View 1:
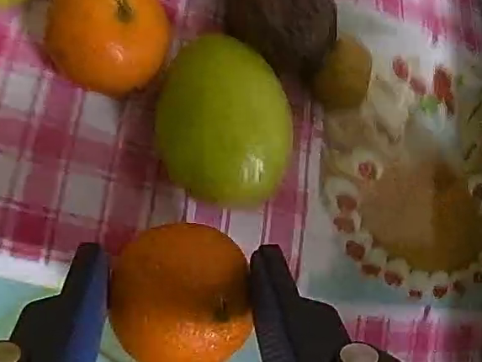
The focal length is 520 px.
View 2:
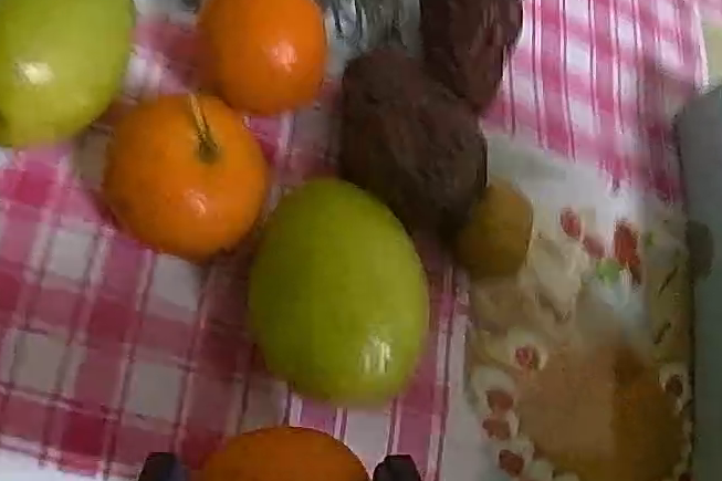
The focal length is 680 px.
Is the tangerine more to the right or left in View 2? Left
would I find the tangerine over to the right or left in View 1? Left
